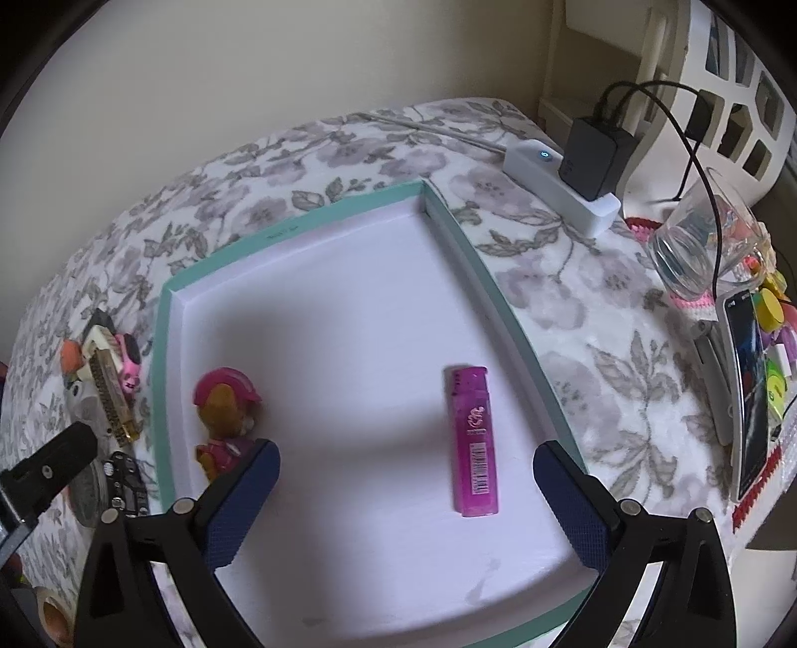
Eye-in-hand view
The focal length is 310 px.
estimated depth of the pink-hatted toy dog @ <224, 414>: 13.8 centimetres
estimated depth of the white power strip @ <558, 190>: 21.2 centimetres
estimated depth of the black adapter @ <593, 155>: 16.0 centimetres
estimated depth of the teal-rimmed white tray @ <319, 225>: 21.2 centimetres
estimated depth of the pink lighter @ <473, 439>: 14.8 centimetres
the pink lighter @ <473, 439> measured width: 2.1 centimetres
